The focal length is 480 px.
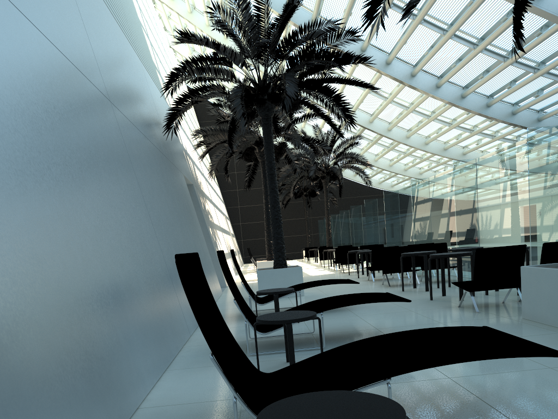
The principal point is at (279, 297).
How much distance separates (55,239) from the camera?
3.12 m

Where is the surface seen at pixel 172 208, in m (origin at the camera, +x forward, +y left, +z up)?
(8.67, 1.94, 1.63)

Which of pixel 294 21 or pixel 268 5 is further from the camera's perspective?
pixel 294 21

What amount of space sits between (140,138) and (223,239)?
12540 mm

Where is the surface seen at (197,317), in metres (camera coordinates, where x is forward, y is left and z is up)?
(2.43, 0.42, -0.10)

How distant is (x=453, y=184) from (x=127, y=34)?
26.8 ft

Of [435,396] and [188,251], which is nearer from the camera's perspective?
[435,396]

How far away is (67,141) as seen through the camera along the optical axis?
400 centimetres

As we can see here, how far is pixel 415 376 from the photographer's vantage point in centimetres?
387

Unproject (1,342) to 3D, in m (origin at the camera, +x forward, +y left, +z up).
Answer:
(2.17, 1.27, -0.20)

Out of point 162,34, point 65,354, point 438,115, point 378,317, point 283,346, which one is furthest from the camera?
point 162,34

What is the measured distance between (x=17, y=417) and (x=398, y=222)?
15.2 meters

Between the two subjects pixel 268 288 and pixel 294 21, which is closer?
pixel 268 288

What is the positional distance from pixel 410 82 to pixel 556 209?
10.6 m

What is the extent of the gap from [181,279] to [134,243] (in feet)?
9.85

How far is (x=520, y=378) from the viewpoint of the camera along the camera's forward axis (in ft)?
11.8

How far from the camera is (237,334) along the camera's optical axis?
6449 mm

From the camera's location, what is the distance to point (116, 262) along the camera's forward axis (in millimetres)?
4297

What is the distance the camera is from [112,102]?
6.34 metres

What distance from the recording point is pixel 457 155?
22741 mm

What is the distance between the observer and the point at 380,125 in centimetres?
2242

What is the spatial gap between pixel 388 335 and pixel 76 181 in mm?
2781

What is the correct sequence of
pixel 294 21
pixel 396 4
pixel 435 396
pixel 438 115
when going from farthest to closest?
pixel 438 115
pixel 294 21
pixel 396 4
pixel 435 396
